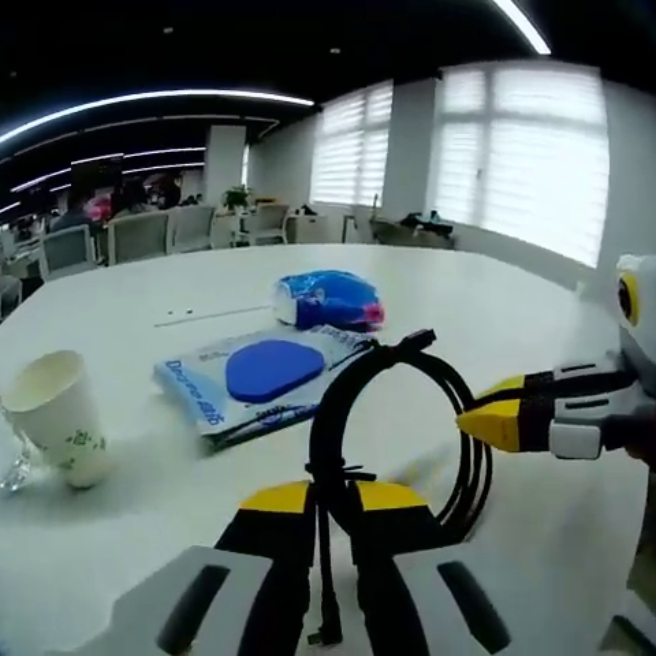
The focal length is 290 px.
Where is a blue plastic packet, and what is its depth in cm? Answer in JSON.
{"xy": [339, 299], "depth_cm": 39.7}
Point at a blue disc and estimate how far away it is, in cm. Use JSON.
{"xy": [269, 368], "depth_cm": 27.9}
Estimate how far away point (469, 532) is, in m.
0.150
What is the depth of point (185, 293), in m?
0.505
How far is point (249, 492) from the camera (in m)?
0.170
